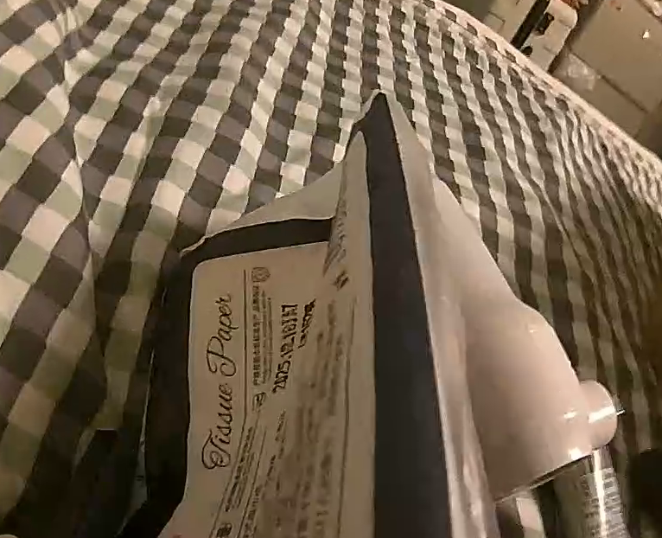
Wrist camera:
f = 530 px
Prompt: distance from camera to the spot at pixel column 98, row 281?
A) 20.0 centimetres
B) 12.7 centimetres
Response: B) 12.7 centimetres

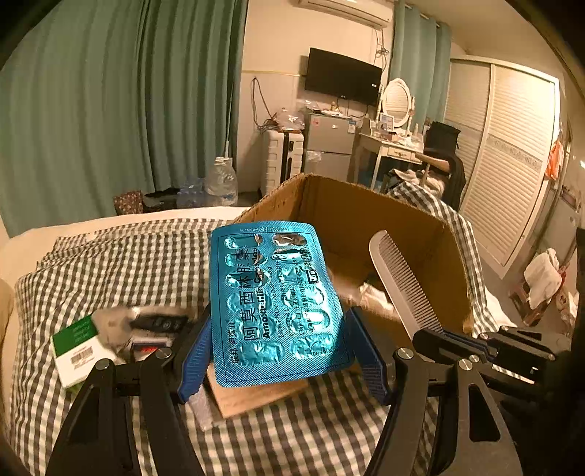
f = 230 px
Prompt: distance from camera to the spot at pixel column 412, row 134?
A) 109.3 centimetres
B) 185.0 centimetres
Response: B) 185.0 centimetres

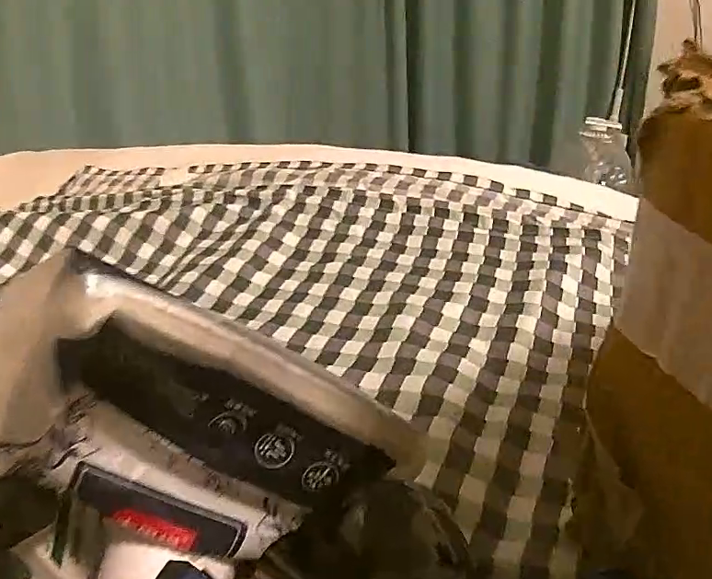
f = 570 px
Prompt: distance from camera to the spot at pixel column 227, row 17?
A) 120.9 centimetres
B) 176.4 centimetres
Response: A) 120.9 centimetres

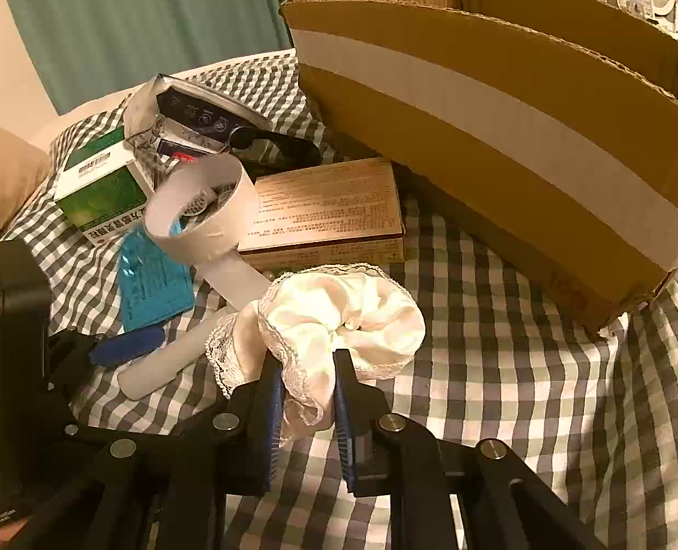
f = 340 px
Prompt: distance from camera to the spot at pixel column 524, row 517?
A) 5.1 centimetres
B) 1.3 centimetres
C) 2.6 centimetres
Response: A) 5.1 centimetres

